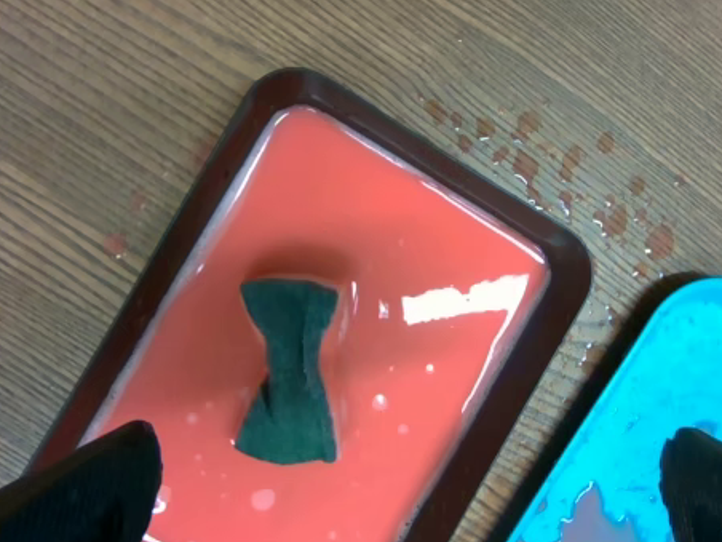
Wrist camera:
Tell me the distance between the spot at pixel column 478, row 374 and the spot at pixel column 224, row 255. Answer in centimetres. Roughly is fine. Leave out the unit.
15
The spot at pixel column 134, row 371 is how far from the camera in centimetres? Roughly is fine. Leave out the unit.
27
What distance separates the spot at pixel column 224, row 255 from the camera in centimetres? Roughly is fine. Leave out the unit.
28
